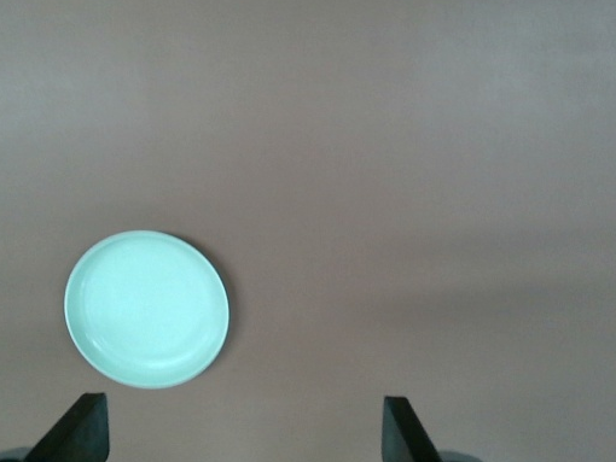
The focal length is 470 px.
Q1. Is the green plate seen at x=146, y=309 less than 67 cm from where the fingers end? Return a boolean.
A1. true

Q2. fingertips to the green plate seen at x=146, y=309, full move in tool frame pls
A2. 15.3 cm left / 7.9 cm down / 41.4 cm forward

